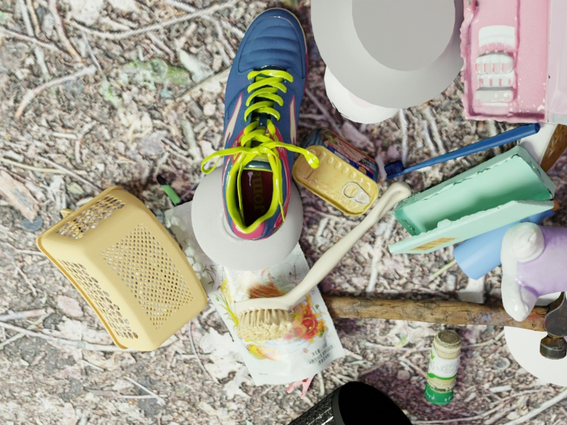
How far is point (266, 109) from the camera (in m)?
0.631
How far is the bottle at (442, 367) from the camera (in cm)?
90.7
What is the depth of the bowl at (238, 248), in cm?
77.0
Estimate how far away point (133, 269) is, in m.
0.766
